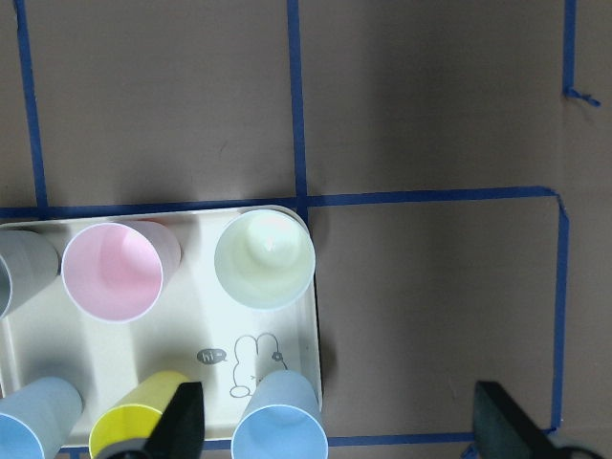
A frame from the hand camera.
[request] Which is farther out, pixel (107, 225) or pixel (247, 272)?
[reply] Pixel (247, 272).
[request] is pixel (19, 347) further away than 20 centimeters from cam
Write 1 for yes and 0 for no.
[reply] 1
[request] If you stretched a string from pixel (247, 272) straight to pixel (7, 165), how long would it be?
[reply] Around 24.1 centimeters.
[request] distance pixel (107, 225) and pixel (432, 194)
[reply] Around 27.5 centimeters.
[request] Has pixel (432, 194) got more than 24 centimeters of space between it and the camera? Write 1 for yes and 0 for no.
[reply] 1
